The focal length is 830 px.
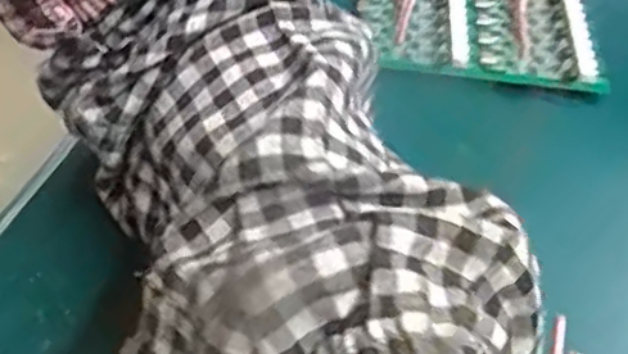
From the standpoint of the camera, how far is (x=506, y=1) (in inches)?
17.84

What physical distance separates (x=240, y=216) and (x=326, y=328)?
4.8 centimetres

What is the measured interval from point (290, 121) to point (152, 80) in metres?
0.073

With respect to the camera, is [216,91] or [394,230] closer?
[394,230]

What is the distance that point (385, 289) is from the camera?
190mm

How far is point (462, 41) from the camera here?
0.423 metres

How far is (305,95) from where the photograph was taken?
0.231 meters

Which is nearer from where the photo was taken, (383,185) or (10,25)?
(383,185)

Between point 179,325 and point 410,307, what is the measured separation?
6.7 cm

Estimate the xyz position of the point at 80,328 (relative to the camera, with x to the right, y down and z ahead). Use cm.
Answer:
(-8.8, 5.7, 31.0)

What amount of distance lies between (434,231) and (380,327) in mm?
31

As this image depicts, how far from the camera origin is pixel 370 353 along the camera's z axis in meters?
0.184

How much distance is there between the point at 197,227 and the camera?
0.233 meters

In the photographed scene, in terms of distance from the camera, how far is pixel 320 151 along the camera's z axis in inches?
8.91

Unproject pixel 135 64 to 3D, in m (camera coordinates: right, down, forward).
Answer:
(-0.060, -0.037, 0.273)

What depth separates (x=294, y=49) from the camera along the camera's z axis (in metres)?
0.263

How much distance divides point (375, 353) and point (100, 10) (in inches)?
6.13

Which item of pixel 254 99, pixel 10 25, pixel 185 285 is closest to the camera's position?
pixel 185 285

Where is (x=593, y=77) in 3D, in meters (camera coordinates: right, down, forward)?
(0.137, -0.049, 0.411)

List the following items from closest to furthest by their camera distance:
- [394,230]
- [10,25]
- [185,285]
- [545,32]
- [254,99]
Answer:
[394,230] → [185,285] → [254,99] → [10,25] → [545,32]

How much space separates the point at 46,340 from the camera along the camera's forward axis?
0.306 m

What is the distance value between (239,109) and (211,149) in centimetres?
1.5

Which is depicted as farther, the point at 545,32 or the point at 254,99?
the point at 545,32
